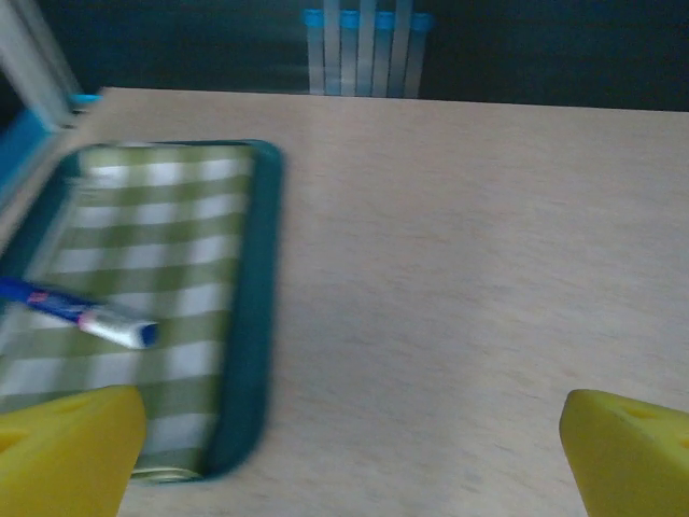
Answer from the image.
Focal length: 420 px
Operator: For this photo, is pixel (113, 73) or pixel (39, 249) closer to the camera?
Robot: pixel (39, 249)
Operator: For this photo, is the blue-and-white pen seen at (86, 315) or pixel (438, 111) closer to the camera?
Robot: the blue-and-white pen seen at (86, 315)
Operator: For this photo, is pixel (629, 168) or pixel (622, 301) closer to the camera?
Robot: pixel (622, 301)
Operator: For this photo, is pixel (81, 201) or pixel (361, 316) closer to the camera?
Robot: pixel (361, 316)
